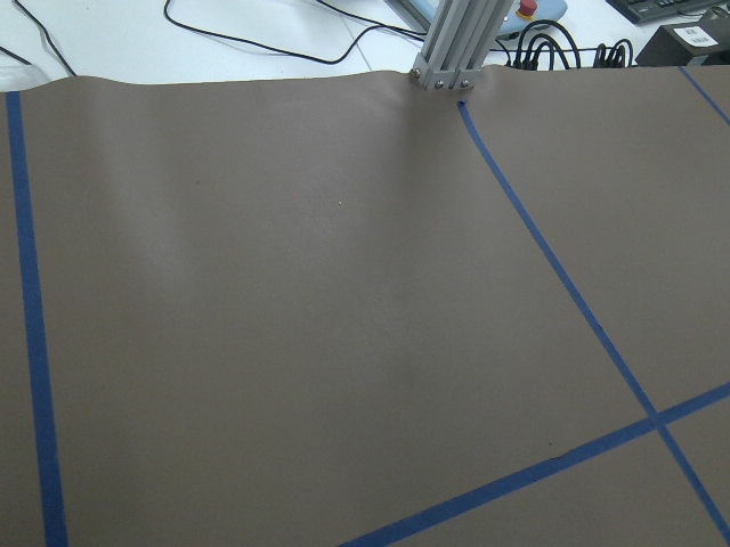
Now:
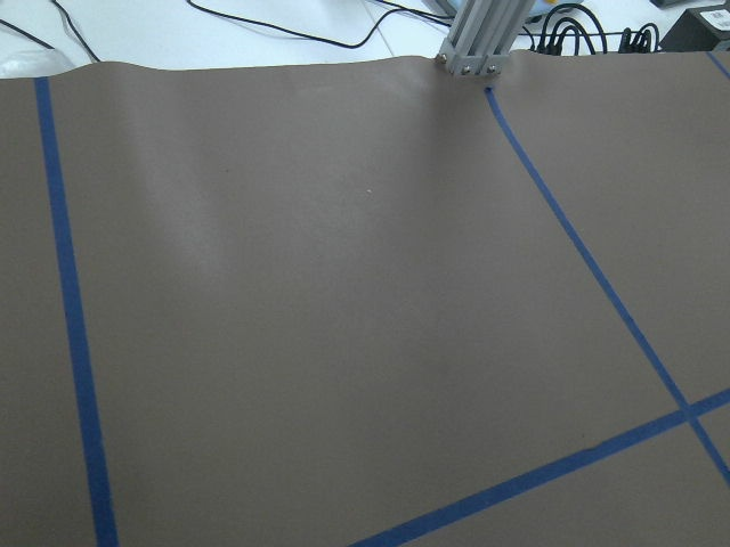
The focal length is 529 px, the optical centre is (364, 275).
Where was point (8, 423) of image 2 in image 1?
out of view
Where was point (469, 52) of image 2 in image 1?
[442, 67]
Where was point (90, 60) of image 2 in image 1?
[67, 75]
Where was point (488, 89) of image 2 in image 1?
[461, 103]
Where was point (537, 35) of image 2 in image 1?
[513, 51]
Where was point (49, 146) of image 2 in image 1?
[18, 159]
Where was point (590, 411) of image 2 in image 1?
[558, 420]
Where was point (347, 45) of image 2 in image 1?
[325, 60]
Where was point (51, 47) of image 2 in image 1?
[29, 63]
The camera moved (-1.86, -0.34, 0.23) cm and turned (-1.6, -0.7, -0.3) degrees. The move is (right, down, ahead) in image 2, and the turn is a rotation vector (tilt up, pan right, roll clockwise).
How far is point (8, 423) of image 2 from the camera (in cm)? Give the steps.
Match in image 1: out of view, so can't triangulate
Depth ≈ 29.1 cm
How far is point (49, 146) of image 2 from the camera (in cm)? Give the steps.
Match in image 1: (18, 159)
Lens distortion: small
Corrected for the turn = (18, 159) rotated by (1.6, 0.7, 0.3) degrees = (26, 143)
Shift in x = 26 − 49 = -23 px
Pixels from centre = 26 − 364 = -338 px
Depth = (focal length × move right − pixels from centre × move ahead) ÷ shift = (529 × (-1.86) − (-338) × 0.23) ÷ (-23) = (-983.94 − (-77.74)) ÷ (-23) = -906.2 ÷ (-23) = 39.4 cm
